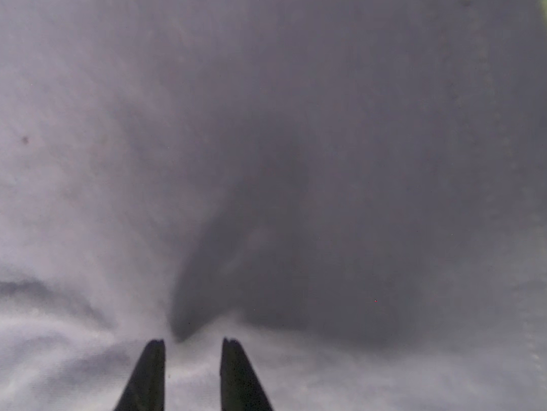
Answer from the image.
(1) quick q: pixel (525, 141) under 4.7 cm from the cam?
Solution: No
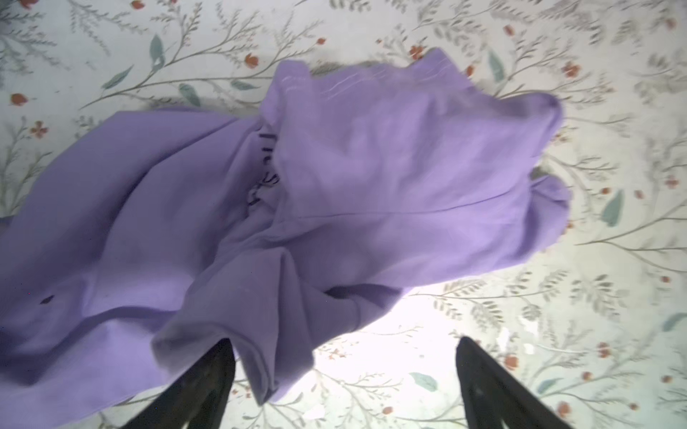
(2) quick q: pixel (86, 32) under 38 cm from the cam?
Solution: Yes
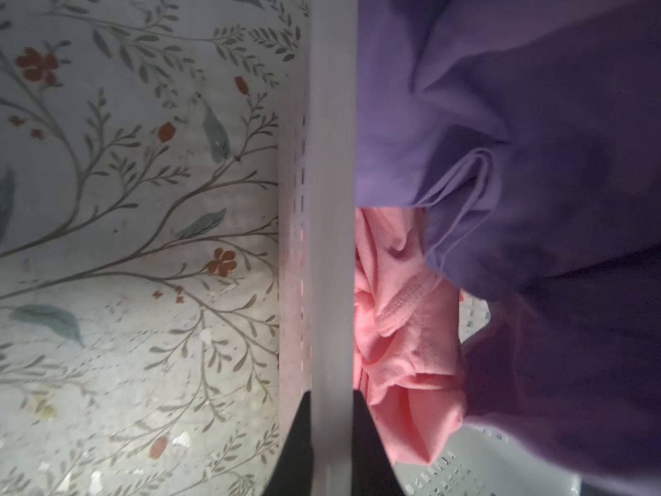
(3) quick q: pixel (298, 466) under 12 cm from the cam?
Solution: Yes
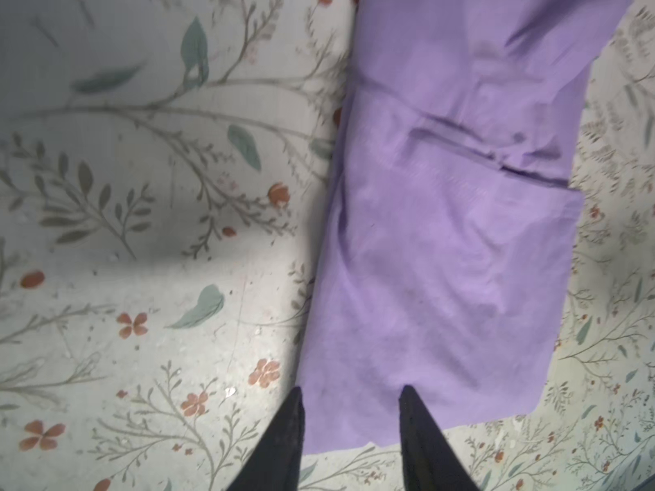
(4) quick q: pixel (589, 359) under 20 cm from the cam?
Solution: No
